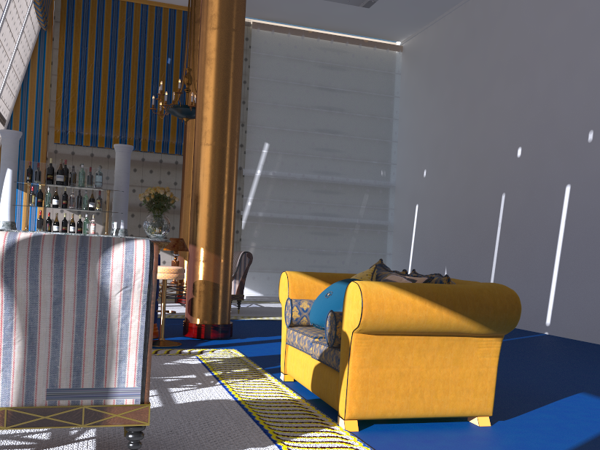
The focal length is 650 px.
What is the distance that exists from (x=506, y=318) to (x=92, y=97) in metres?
10.8

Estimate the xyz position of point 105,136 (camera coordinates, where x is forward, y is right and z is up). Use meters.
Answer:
(12.72, -3.79, 1.71)

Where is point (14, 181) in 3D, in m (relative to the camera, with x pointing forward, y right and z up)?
(7.21, -3.16, 0.47)

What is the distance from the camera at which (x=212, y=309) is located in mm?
6963

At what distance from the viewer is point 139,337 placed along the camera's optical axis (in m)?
2.56

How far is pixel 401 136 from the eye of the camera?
1435cm

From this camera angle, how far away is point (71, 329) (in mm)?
2485

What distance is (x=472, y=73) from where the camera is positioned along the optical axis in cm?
1173

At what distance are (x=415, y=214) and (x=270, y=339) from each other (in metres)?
6.97

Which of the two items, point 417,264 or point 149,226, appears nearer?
point 149,226

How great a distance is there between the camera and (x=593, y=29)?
349 inches

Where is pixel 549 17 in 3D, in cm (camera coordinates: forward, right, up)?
(979, 373, 310)

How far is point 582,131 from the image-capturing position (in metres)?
8.94

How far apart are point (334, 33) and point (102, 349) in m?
12.9

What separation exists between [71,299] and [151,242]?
0.37 m

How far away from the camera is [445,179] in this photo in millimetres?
12372

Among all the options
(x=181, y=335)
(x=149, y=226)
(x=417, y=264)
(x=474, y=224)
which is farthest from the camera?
(x=417, y=264)

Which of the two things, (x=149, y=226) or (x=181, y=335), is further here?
(x=181, y=335)

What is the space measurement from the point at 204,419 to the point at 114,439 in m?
0.58

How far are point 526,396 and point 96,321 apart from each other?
343 centimetres

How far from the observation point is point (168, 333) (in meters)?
7.34

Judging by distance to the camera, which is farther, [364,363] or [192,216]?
[192,216]

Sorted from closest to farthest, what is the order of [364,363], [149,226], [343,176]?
1. [364,363]
2. [149,226]
3. [343,176]
